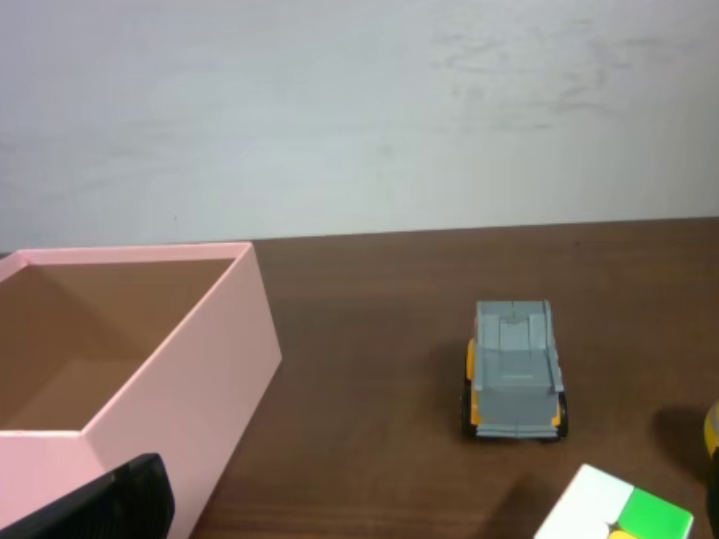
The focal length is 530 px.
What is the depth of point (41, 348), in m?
0.40
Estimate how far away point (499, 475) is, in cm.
30.5
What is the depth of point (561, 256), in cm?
54.3
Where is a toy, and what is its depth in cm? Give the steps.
Location: (514, 395)
Edges: (514, 301), (514, 437)
Size in pixels = 437 - 301 = 136 px
Actual size ≈ 8.0 cm
Depth = focal length * actual size / size in pixels = 530 * 8.0 / 136 = 31.2 cm
